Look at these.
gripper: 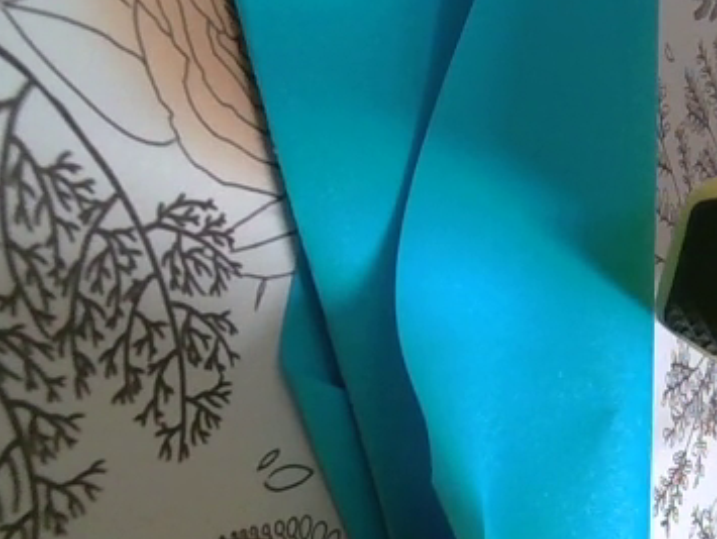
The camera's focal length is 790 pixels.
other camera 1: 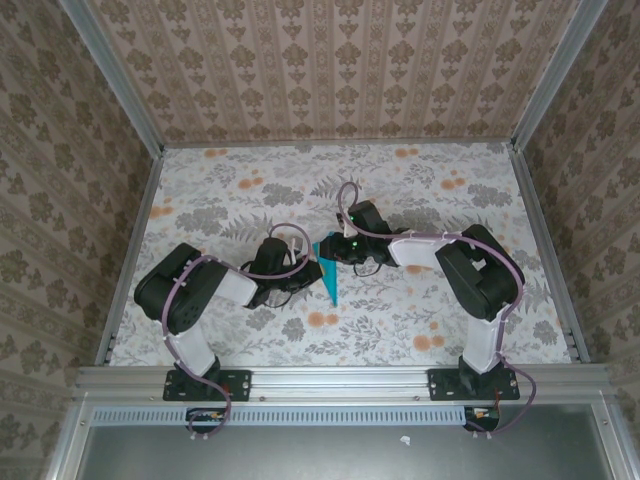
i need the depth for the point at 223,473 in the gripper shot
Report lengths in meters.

about 0.08 m

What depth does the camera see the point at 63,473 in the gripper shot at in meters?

about 0.07 m

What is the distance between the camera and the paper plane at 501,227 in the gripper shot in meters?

about 0.09 m

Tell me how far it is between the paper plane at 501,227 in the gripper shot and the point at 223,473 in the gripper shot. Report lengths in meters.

about 0.04 m

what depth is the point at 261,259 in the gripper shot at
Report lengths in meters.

about 0.08 m

